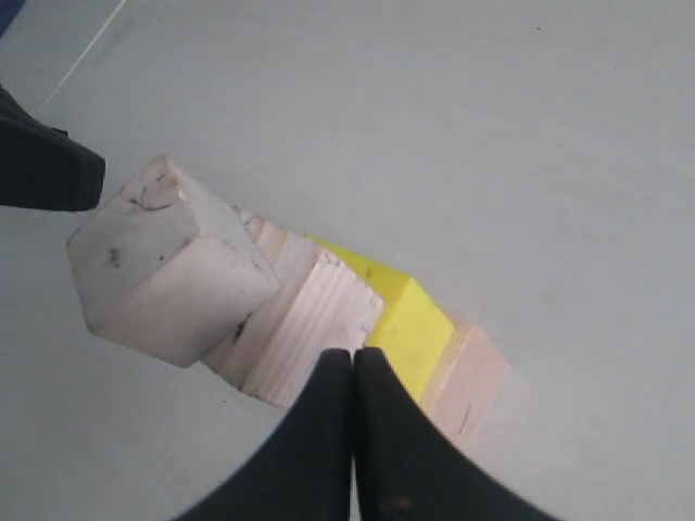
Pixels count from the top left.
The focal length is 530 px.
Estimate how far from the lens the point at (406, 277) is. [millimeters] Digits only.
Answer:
206
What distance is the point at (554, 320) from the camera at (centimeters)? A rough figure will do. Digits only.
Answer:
31
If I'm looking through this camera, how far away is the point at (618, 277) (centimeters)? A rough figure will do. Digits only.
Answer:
31
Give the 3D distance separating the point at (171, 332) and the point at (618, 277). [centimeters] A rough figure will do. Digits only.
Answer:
26
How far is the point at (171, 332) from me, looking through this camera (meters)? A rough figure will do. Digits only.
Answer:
0.15
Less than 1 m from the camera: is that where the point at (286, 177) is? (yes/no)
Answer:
Yes.
